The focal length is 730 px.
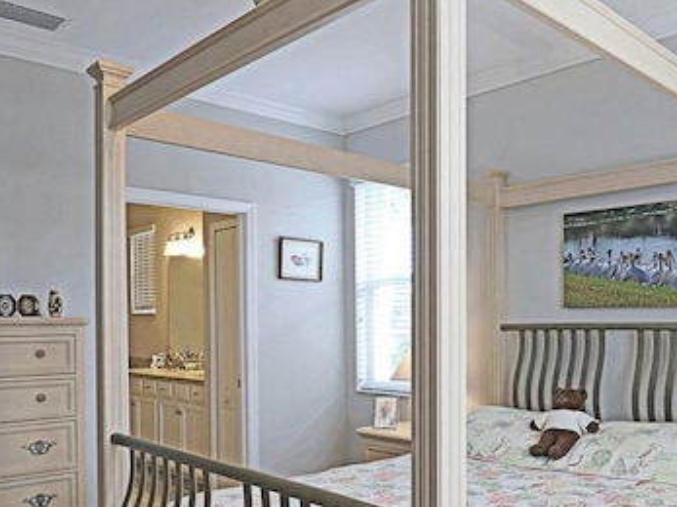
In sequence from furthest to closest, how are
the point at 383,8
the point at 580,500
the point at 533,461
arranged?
1. the point at 383,8
2. the point at 533,461
3. the point at 580,500

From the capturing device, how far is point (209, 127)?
2690mm

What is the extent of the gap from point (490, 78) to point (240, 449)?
2.76 meters

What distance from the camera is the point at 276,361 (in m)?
4.86

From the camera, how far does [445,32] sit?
4.37 feet

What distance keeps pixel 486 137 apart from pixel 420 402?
3.11m

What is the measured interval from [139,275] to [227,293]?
6.49 ft

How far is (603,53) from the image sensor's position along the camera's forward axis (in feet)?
5.80

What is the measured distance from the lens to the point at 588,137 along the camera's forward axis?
3666 millimetres

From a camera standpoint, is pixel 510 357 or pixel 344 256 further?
pixel 344 256

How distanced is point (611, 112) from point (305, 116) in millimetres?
2199

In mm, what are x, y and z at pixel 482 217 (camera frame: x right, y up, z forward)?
(829, 207, 4129)

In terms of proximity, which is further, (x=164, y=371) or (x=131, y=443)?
(x=164, y=371)

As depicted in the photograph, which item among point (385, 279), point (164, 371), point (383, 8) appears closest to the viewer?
point (383, 8)

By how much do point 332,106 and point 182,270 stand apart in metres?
2.02

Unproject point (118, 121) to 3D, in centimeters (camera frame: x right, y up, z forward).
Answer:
(-71, 42, 258)

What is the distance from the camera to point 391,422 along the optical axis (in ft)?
13.7

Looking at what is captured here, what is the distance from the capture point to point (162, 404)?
5783 mm

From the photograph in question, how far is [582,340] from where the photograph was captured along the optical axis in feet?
11.5

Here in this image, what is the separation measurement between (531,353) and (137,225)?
4211mm

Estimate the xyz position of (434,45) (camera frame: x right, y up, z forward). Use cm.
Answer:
(18, 37, 134)

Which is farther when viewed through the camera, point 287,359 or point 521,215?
point 287,359

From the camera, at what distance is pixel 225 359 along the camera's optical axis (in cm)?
502
